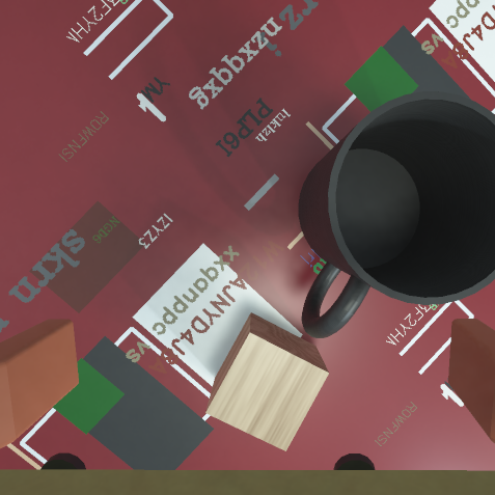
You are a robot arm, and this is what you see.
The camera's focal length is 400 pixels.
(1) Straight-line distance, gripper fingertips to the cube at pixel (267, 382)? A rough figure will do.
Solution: 5 inches.
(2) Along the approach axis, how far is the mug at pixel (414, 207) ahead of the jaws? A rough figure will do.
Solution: 6 inches.
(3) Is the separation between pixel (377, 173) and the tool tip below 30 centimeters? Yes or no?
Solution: Yes.
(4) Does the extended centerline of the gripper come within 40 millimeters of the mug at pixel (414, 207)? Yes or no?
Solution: No.
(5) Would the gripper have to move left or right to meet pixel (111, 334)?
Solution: Left.
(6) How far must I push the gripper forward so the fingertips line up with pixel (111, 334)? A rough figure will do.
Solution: 5 inches.
